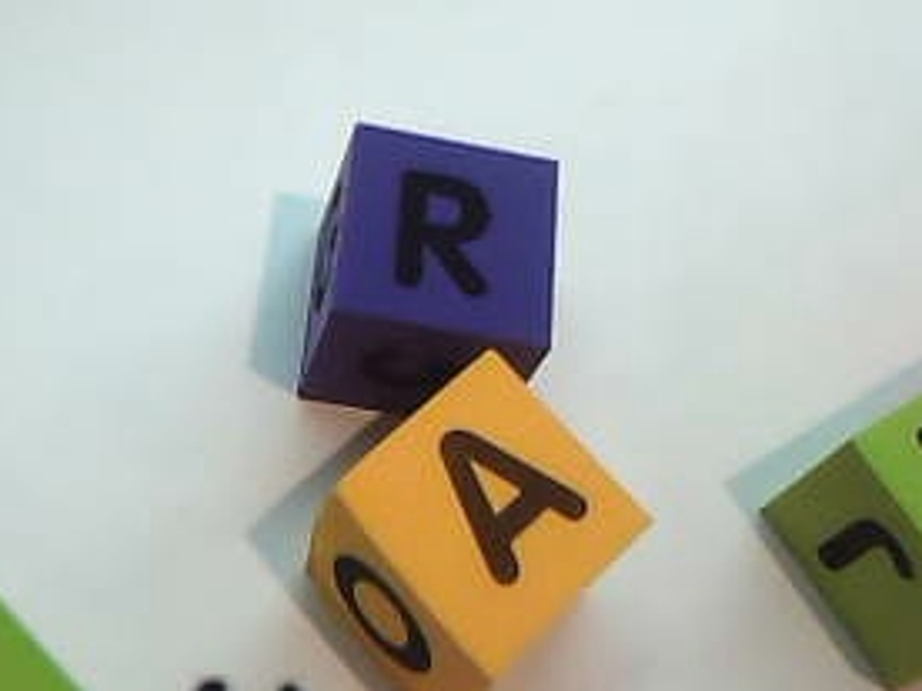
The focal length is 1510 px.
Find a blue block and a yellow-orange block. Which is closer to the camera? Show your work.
Blue block: pixel (435, 268), depth ≈ 33.6 cm
Yellow-orange block: pixel (466, 535), depth ≈ 30.5 cm
Comparison: 30.5 < 33.6
Closer: yellow-orange block
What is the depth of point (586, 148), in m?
0.425
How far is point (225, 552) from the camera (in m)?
0.343
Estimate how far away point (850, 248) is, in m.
0.425
